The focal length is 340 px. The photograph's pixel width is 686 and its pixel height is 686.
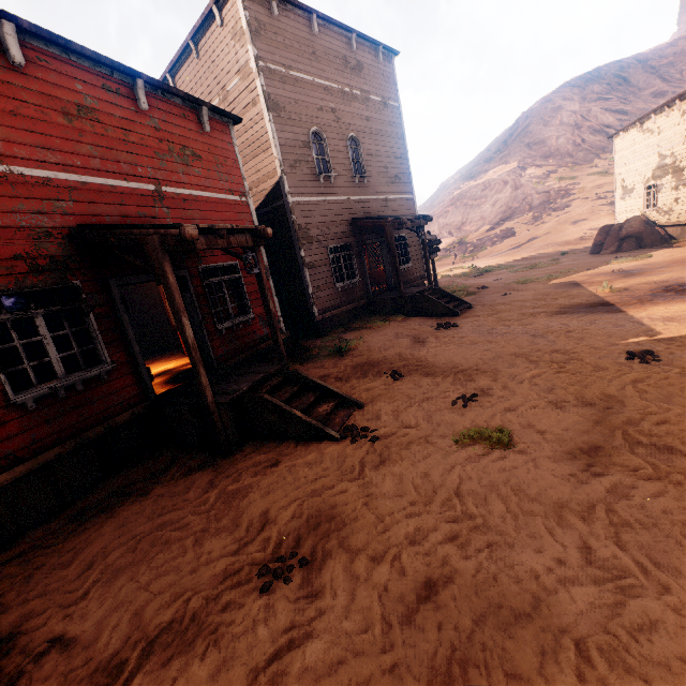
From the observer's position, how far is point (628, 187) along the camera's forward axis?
22750 mm

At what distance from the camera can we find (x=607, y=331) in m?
7.57

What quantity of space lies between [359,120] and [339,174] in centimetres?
281

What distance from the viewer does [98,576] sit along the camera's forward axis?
3.71m

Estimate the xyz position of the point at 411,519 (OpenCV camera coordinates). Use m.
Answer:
(0.69, 1.79, 3.49)

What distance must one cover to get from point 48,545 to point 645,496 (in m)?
6.83

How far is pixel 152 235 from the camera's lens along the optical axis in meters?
4.87

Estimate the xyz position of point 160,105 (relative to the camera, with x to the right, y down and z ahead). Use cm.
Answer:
(-395, -513, 741)

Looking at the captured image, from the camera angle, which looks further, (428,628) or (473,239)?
(473,239)

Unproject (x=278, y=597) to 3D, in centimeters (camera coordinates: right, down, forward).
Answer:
(-57, 223, 300)

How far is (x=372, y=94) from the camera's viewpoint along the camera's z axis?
14430 millimetres

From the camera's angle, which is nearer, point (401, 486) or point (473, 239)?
point (401, 486)

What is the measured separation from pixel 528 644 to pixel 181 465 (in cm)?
523

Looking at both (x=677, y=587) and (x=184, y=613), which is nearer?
(x=677, y=587)

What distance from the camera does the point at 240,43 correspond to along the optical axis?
10.6 meters

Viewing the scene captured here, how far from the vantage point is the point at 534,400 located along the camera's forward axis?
5.32m

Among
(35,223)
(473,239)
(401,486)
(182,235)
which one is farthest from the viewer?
(473,239)

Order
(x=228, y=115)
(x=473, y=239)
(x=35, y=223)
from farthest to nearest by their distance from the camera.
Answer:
(x=473, y=239), (x=228, y=115), (x=35, y=223)

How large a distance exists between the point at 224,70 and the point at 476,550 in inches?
578

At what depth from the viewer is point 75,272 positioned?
5.59 metres

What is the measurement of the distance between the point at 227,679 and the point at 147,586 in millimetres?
1492

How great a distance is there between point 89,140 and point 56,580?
6655 millimetres

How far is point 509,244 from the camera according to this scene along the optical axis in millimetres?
37156
